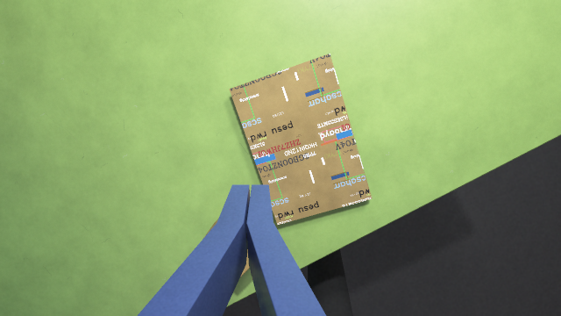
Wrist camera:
### Depth reading at pixel (253,112)? In cm, please. Reply in plain English.
It's 39.3 cm away.

### So is the book @ (302,140) further from the camera than 50 cm, would you say?
No.

### Does the gap between the lens and pixel (283,192) exceed 70 cm?
No.

### what depth is pixel (471,294) at
In cm, please. Reply in plain English.
Approximately 120.9 cm.

